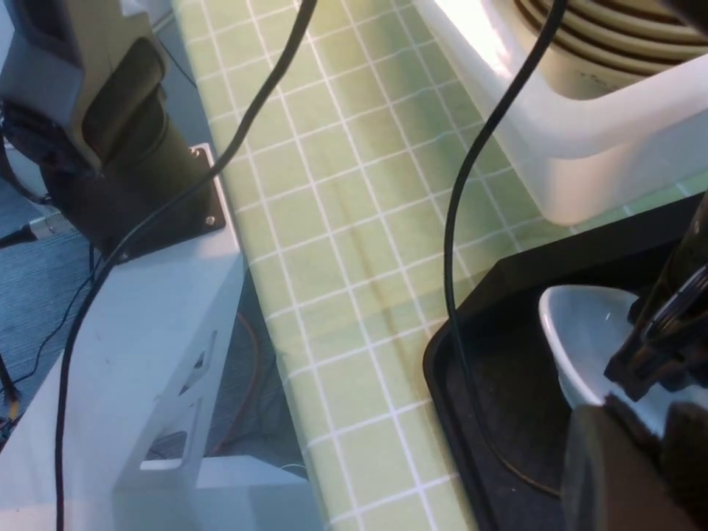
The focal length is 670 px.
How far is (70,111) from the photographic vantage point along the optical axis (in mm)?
388

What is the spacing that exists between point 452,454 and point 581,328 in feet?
0.367

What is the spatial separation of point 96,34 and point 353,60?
0.802ft

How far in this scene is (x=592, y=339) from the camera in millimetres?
342

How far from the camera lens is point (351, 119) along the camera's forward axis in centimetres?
54.2

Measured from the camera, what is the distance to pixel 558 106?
1.077 ft

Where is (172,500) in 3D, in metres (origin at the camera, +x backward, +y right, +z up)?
(-0.608, -0.162, -0.211)

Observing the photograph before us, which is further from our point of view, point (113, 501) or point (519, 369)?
point (113, 501)

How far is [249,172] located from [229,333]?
13.5 cm

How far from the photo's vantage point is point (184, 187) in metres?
0.503

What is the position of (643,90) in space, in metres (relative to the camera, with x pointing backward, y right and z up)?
(-0.325, 0.142, 0.086)

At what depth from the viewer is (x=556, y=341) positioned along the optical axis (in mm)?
324

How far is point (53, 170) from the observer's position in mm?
443

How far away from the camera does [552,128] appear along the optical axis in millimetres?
325

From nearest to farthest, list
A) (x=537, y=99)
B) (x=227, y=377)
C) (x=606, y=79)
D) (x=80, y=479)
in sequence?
(x=537, y=99) < (x=606, y=79) < (x=80, y=479) < (x=227, y=377)

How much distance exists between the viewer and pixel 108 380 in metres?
0.532

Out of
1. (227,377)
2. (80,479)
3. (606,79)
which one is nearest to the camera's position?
(606,79)

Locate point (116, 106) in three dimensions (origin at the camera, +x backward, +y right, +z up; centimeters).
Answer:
(-41.8, -14.4, 9.6)

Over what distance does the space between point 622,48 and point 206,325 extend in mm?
353

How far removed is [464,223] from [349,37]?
216 mm

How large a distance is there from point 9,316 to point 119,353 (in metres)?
1.020

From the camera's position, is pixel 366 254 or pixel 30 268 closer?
pixel 366 254

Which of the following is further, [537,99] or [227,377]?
[227,377]
